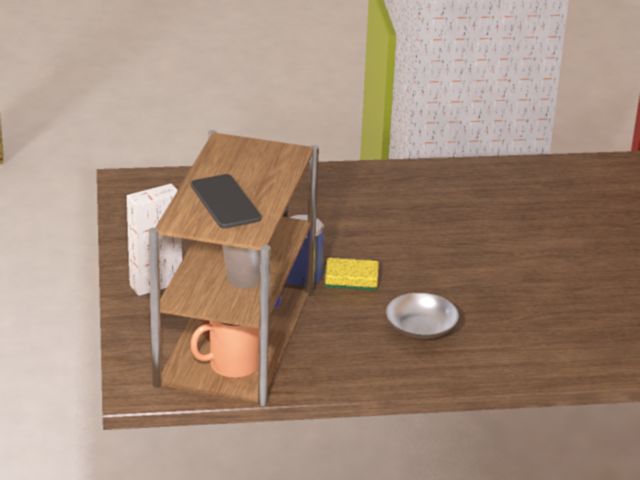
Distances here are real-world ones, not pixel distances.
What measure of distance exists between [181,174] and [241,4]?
7.558 ft

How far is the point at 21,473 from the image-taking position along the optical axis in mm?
3525

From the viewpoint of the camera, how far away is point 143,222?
287.4 centimetres

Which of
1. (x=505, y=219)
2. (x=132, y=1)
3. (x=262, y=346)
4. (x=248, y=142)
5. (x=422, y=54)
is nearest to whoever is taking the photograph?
(x=262, y=346)

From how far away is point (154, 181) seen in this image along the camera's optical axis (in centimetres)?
328.1

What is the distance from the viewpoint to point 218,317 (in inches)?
103.93

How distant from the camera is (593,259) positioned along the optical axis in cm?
309.7

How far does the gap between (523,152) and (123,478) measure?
117.5 cm

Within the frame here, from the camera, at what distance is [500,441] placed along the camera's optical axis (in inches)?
144.34

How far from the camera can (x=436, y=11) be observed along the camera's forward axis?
3634 mm

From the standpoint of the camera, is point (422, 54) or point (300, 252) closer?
point (300, 252)

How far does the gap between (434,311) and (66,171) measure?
6.247 feet

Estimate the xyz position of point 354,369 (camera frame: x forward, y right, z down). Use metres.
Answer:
(2.790, 0.057, 0.216)

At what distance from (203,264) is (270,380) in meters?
0.221

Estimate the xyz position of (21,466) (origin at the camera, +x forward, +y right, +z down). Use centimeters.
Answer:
(354.4, -63.1, 47.9)

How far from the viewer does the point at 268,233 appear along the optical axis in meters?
2.579

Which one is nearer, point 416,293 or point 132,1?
point 416,293

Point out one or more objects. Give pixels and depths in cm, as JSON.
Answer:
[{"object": "phone", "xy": [225, 201], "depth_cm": 263.8}, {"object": "bowl", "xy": [422, 315], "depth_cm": 292.1}]
